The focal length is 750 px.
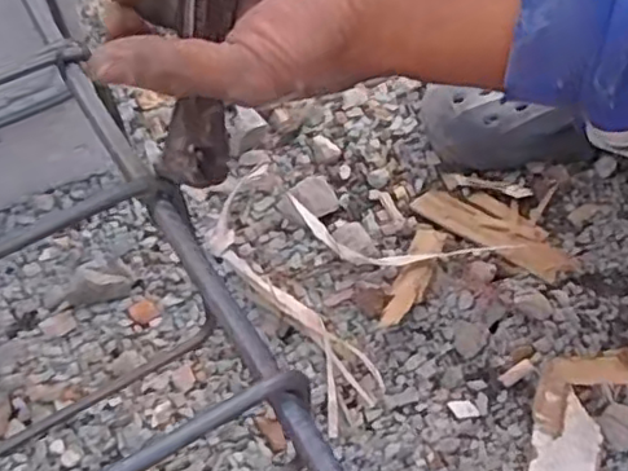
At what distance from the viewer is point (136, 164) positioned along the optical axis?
361mm

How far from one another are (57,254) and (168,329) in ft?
0.381

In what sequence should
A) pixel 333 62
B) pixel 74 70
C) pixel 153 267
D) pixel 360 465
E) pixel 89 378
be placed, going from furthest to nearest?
pixel 153 267 → pixel 89 378 → pixel 360 465 → pixel 74 70 → pixel 333 62

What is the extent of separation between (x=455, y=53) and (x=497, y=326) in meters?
0.276

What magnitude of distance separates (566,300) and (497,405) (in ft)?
0.318

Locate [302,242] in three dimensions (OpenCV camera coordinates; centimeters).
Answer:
(-0.9, 0.5, 57.7)

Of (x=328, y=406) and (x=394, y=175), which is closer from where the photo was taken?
(x=328, y=406)

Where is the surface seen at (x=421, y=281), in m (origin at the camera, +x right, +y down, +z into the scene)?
(0.076, 0.033, 0.532)

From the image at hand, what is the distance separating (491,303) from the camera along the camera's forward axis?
0.523 metres

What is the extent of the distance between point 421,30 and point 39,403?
359 mm

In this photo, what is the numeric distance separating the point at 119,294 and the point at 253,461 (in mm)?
169

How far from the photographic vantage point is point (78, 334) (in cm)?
54.2

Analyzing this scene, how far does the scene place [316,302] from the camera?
0.542 metres

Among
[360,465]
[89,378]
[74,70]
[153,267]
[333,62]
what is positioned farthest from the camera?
[153,267]

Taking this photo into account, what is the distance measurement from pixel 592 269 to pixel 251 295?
253 mm

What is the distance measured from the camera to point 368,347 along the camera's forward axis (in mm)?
522

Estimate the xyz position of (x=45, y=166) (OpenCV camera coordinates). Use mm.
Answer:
(-212, -55, 610)

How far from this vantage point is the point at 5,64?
21.42 inches

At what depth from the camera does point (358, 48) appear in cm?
29.3

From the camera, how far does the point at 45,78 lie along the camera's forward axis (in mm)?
557

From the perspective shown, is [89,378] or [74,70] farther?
[89,378]

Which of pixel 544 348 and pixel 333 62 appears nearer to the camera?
pixel 333 62

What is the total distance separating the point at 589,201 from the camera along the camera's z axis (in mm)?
587
